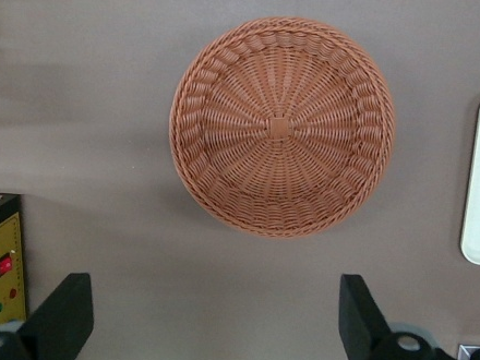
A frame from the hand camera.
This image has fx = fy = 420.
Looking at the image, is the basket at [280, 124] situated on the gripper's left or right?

Right

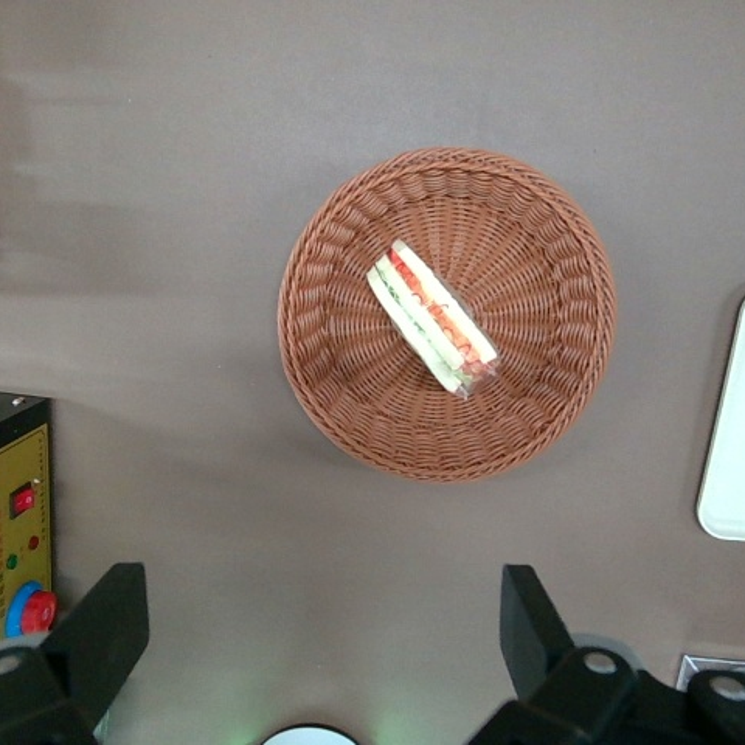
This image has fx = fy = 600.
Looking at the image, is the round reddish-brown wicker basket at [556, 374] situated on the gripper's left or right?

Right

